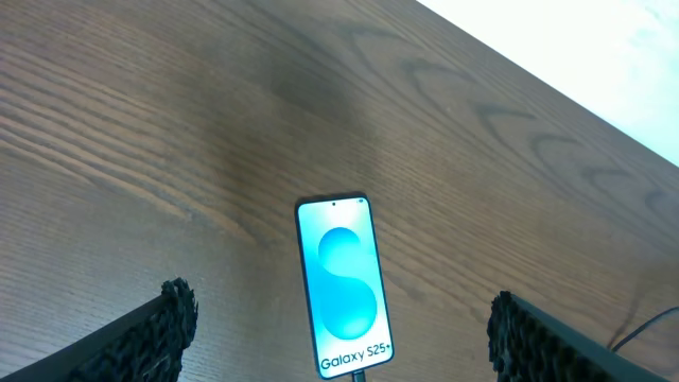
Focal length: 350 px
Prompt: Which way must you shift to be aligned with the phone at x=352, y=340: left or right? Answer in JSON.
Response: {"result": "right"}

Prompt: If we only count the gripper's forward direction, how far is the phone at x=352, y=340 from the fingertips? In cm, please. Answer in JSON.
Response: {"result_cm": 14.9}

